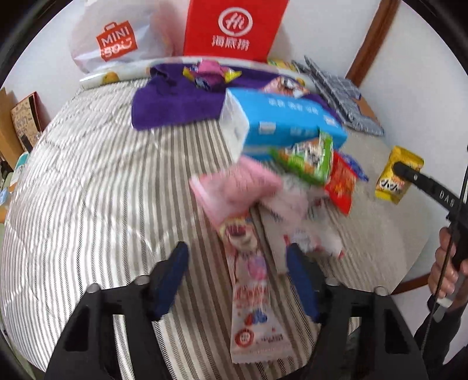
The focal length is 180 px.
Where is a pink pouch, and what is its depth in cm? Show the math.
Position in the image: (226, 193)
Edge pixels: (200, 204), (264, 167)
Size in pixels = sqrt((264 - 200)**2 + (204 - 167)**2) = 74 px
Actual size ~ 6.2 cm
Distance from the camera = focal length * actual size / size in pixels = 180 * 6.2 / 74 = 15.1 cm
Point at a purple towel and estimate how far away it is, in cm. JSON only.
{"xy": [169, 99], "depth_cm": 18.9}
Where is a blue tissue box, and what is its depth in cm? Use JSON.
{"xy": [257, 122], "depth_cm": 15.7}
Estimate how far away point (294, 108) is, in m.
0.191
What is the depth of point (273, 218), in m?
0.155
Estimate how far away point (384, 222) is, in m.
0.208
